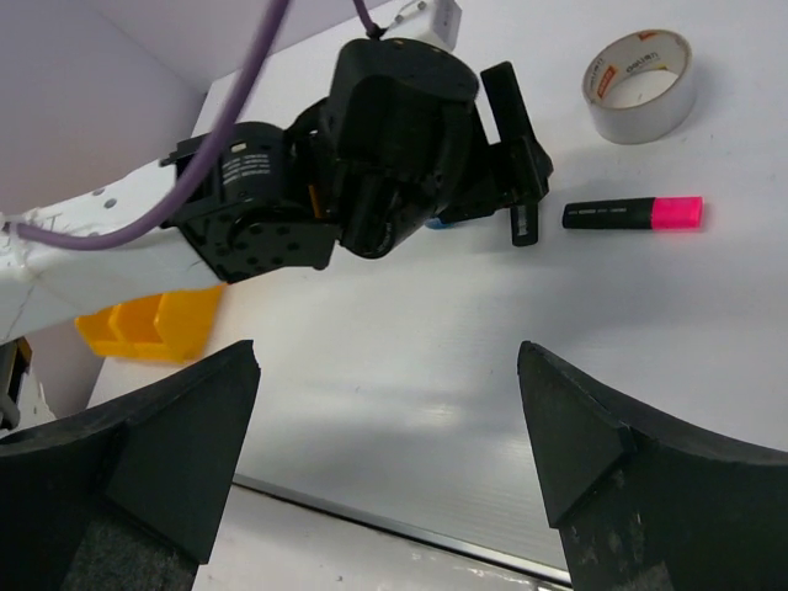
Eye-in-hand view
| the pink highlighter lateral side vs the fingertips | right |
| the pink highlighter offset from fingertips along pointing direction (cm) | 20.7 |
